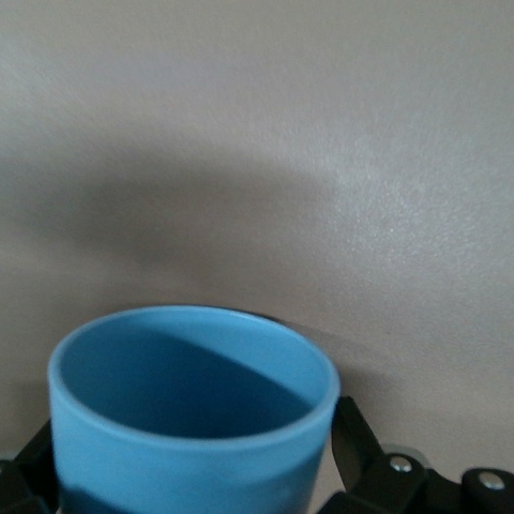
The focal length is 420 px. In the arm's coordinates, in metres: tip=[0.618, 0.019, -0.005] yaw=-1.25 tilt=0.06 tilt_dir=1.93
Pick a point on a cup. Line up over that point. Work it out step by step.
Cup: pixel (191, 409)
Where the gripper would land: (211, 409)
Gap right in the picture ≈ -0.007 m
Gap up in the picture ≈ 0.002 m
Picture right, in the arm's axes = (cos(yaw), sin(yaw)) = (cos(-1.25), sin(-1.25)) = (0.315, -0.949)
Picture up, in the arm's axes = (-sin(yaw), cos(yaw)) = (0.949, 0.315)
Move = gap right * picture right + gap up * picture up = -0.007 * (0.315, -0.949) + 0.002 * (0.949, 0.315) = (0.000, 0.007) m
New position = tip + move = (0.618, 0.019) + (0.000, 0.007) = (0.618, 0.026) m
Length of the move = sqrt(0.000^2 + 0.007^2) = 0.007 m
Lined up before moving (within 0.02 m)? 0.007 < 0.02, so yes
